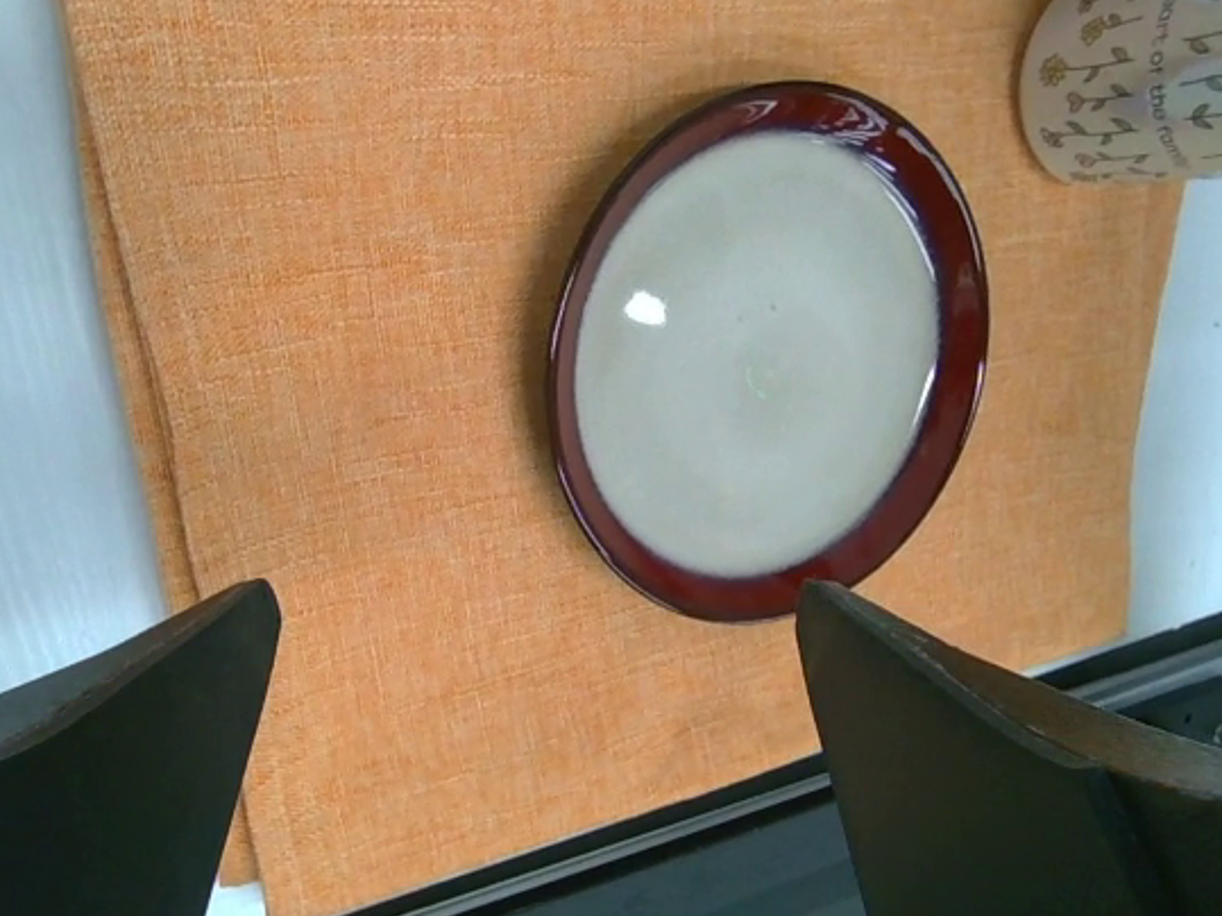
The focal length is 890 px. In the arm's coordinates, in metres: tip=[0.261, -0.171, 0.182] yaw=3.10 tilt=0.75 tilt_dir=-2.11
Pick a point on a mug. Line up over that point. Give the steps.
Mug: at (1143, 53)
Where the gripper would land: (336, 441)
Offset right in the picture ~ 0.289 m
Offset up in the picture ~ 0.133 m
Picture right, in the arm's axes = (cos(yaw), sin(yaw)) = (cos(3.10), sin(3.10)) = (-0.999, 0.042)
Picture up, in the arm's axes = (-sin(yaw), cos(yaw)) = (-0.042, -0.999)
Move = offset right * picture right + offset up * picture up = 0.289 * (-0.999, 0.042) + 0.133 * (-0.042, -0.999) = (-0.294, -0.121) m
New position = tip + move = (0.261, -0.171) + (-0.294, -0.121) = (-0.033, -0.292) m
Length of the move = sqrt((-0.294)**2 + (-0.121)**2) = 0.318 m
Lined up already (within 0.02 m)? 0.318 >= 0.02, so no
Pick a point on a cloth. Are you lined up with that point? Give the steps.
Cloth: at (363, 141)
Where the gripper would land: (336, 441)
Offset right in the picture ~ 0.012 m
Offset up in the picture ~ 0.093 m
Picture right, in the arm's axes = (cos(yaw), sin(yaw)) = (cos(3.10), sin(3.10)) = (-0.999, 0.042)
Picture up, in the arm's axes = (-sin(yaw), cos(yaw)) = (-0.042, -0.999)
Move = offset right * picture right + offset up * picture up = 0.012 * (-0.999, 0.042) + 0.093 * (-0.042, -0.999) = (-0.016, -0.092) m
New position = tip + move = (0.261, -0.171) + (-0.016, -0.092) = (0.245, -0.263) m
Length of the move = sqrt((-0.016)**2 + (-0.092)**2) = 0.093 m
Lined up (within 0.02 m)? 0.093 >= 0.02, so no
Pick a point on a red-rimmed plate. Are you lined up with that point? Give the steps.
Red-rimmed plate: at (767, 363)
Where the gripper would land: (336, 441)
Offset right in the picture ~ 0.165 m
Offset up in the picture ~ 0.020 m
Picture right, in the arm's axes = (cos(yaw), sin(yaw)) = (cos(3.10), sin(3.10)) = (-0.999, 0.042)
Picture up, in the arm's axes = (-sin(yaw), cos(yaw)) = (-0.042, -0.999)
Move = offset right * picture right + offset up * picture up = 0.165 * (-0.999, 0.042) + 0.020 * (-0.042, -0.999) = (-0.166, -0.013) m
New position = tip + move = (0.261, -0.171) + (-0.166, -0.013) = (0.095, -0.184) m
Length of the move = sqrt((-0.166)**2 + (-0.013)**2) = 0.167 m
Lined up (within 0.02 m)? 0.167 >= 0.02, so no
